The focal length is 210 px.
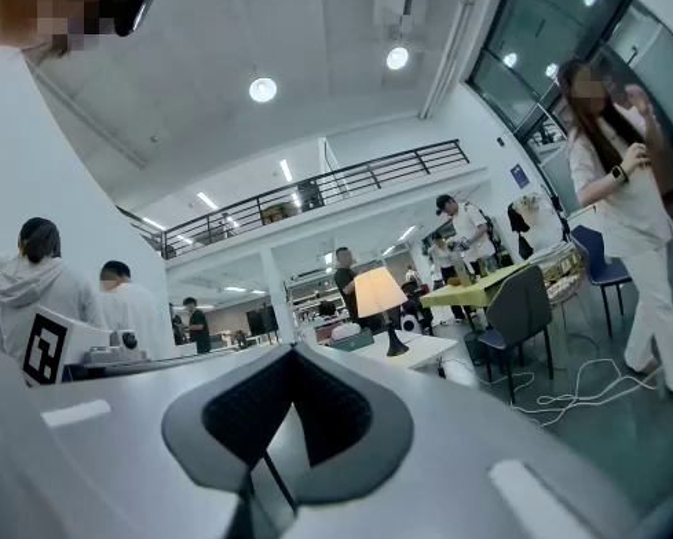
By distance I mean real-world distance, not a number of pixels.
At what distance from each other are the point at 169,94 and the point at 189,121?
2.716ft

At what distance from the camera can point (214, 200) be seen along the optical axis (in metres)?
5.983

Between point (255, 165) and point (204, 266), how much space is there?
3498 mm

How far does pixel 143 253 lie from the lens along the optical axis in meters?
1.650

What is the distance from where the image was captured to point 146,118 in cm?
272.8

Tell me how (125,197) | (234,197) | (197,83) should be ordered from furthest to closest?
(234,197)
(125,197)
(197,83)

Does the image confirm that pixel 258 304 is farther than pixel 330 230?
Yes

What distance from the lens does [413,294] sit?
12.567ft

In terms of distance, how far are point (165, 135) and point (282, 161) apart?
3.362 m

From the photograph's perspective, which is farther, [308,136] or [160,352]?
[308,136]

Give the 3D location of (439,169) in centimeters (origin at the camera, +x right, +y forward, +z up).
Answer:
(249.4, 443.0, 224.9)

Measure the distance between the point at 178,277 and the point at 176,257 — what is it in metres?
0.419

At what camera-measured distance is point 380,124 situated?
4.694 m

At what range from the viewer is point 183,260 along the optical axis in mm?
3620

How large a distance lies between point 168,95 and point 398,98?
5.759 meters

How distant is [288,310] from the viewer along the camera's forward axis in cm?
362.3

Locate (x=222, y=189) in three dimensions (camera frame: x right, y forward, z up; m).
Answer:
(-3.611, 5.687, 2.550)

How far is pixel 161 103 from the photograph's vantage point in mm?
2643

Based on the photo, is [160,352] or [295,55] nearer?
[160,352]

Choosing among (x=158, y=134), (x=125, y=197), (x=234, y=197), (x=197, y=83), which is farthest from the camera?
(x=234, y=197)

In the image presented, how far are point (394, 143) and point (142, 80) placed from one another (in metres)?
5.854

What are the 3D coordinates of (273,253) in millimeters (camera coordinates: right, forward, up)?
(-1317, 4207, 320)

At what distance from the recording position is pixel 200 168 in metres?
4.089
